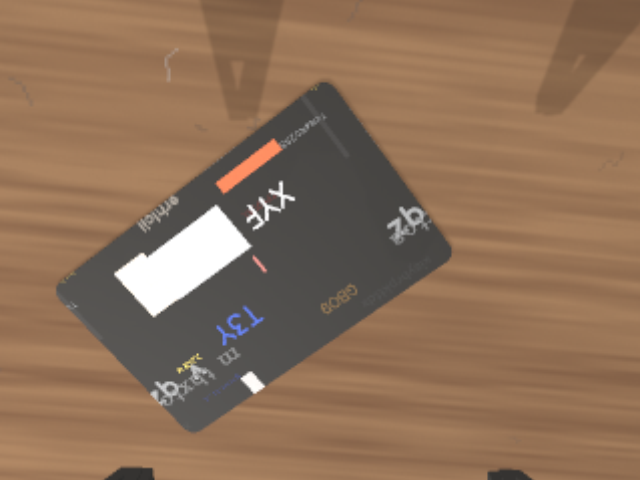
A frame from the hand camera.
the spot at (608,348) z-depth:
18.5 cm
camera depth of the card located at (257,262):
17.5 cm
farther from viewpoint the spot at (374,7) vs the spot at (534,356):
The spot at (534,356)
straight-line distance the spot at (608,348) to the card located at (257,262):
9.5 cm
